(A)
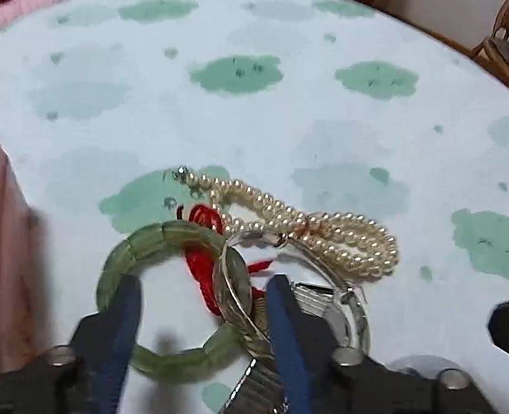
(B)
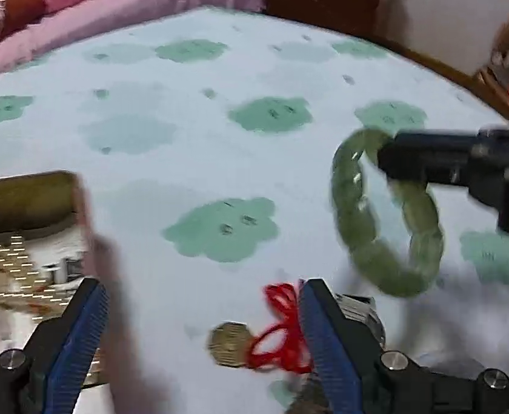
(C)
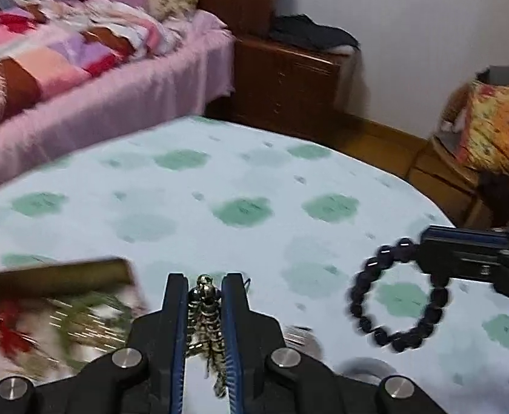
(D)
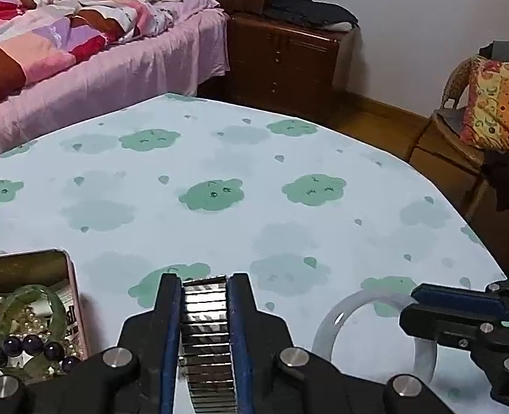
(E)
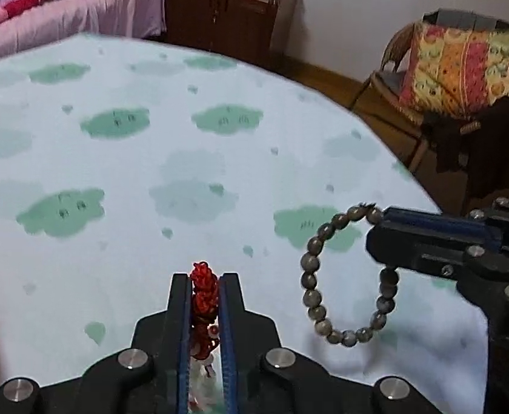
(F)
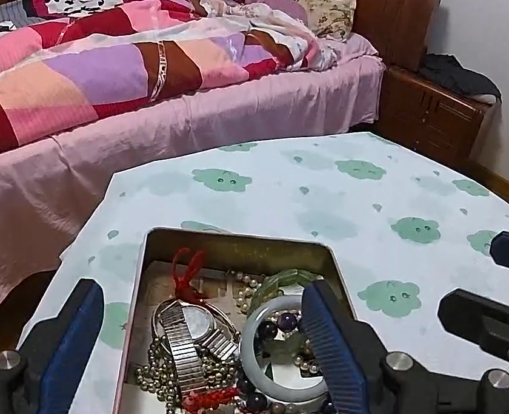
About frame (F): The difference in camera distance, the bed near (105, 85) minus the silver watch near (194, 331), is 0.57 m.
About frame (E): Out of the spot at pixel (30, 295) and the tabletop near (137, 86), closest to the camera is the spot at pixel (30, 295).
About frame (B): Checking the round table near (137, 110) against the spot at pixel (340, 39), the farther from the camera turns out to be the spot at pixel (340, 39).
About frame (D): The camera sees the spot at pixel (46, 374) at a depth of 0.19 m.
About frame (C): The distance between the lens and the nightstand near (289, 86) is 1.65 m.
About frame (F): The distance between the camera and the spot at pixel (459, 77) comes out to 1.52 m.
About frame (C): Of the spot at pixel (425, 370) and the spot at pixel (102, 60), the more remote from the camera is the spot at pixel (102, 60).
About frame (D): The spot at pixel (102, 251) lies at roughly 0.30 m from the camera.
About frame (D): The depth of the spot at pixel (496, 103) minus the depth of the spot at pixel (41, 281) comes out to 0.71 m.
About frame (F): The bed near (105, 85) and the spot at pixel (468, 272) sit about 0.84 m from each other.
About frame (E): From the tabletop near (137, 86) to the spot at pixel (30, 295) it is 0.26 m.
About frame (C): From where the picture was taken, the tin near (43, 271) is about 0.26 m away.
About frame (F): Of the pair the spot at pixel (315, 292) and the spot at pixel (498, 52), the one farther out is the spot at pixel (498, 52).
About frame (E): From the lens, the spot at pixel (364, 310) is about 0.23 m away.
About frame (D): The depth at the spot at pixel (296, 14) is 1.52 m.
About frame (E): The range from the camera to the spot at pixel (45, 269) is 0.20 m.
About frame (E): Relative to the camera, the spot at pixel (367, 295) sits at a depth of 0.24 m.
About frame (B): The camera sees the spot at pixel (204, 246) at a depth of 0.20 m.
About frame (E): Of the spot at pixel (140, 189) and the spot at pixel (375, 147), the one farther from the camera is the spot at pixel (375, 147).
